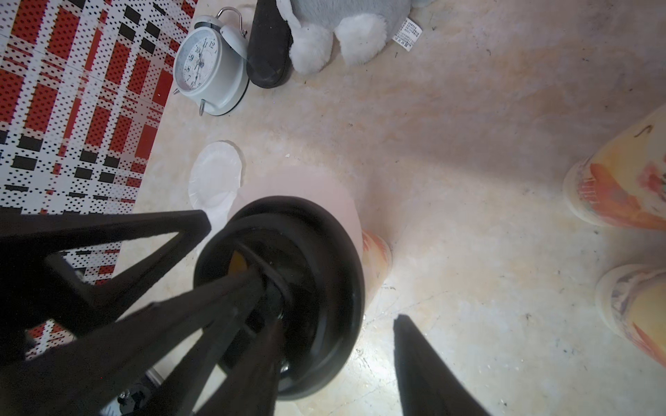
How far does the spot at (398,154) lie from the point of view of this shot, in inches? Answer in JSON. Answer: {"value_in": 10.8}
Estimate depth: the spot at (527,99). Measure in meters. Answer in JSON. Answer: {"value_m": 0.232}
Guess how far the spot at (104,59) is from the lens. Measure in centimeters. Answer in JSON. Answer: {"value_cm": 41.1}
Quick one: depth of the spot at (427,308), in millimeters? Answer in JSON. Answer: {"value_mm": 246}
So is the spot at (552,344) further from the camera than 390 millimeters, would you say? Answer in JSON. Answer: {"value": false}
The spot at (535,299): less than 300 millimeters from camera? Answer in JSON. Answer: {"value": true}
